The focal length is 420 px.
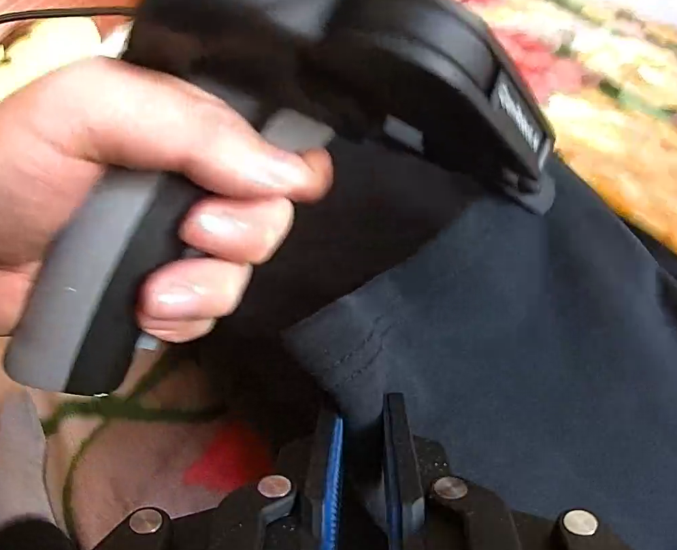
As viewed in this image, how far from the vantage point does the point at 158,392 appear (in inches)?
9.83

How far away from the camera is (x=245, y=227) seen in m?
0.115

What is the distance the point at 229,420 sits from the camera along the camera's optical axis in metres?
0.231

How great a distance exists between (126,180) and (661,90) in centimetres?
61.7

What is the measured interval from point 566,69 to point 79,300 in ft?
1.888

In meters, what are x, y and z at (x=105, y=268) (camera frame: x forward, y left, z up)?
(0.101, 0.063, 0.003)

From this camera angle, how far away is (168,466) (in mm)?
213

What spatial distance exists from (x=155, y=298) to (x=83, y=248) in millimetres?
25

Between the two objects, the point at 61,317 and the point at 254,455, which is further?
the point at 254,455

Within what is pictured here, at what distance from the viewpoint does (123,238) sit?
101mm

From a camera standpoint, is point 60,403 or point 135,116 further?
point 60,403

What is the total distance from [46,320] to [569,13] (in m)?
0.904

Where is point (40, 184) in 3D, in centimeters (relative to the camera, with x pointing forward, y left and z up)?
(7.9, 7.0, 2.3)

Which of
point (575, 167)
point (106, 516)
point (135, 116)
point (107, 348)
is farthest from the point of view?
point (575, 167)

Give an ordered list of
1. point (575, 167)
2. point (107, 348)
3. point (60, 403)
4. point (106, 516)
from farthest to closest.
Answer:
1. point (575, 167)
2. point (60, 403)
3. point (106, 516)
4. point (107, 348)

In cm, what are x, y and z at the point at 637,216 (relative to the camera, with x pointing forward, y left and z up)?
(26.6, -23.2, 5.1)

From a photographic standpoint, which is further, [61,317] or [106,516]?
[106,516]

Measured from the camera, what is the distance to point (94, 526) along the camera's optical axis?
186mm

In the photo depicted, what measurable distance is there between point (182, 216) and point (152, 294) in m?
0.023

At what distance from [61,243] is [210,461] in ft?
0.540

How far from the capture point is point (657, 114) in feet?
1.187

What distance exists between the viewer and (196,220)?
10.8 centimetres

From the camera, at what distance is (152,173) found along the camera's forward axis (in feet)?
0.326
